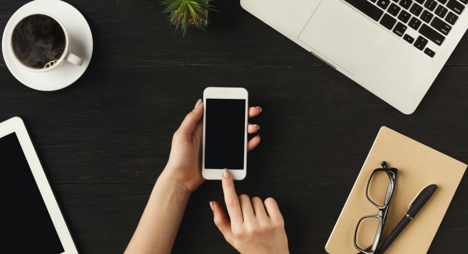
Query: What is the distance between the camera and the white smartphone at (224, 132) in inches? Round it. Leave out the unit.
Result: 25
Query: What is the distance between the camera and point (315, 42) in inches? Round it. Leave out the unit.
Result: 25
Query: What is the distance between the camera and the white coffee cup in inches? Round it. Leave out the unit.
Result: 23
